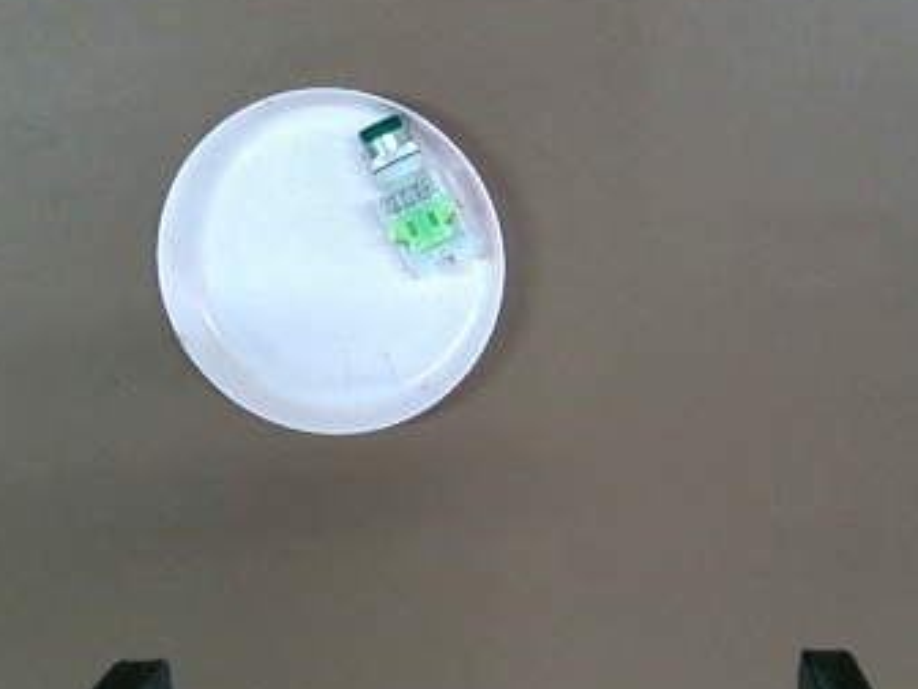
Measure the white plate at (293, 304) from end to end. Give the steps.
Physical size ≈ 18.5 cm
Opposite edges: (331, 88), (331, 433)
Apparent size = 433 − 88 = 345 px
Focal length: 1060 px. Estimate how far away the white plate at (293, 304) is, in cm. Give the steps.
Depth = focal length × physical size ÷ apparent size = 1060 × 18.5 ÷ 345 = 56.8 cm
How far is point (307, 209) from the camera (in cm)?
56.9
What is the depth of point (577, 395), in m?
0.583
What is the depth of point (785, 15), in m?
0.549
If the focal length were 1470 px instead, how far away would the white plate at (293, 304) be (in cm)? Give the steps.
Depth = focal length × physical size ÷ apparent size = 1470 × 18.5 ÷ 345 = 78.8 cm
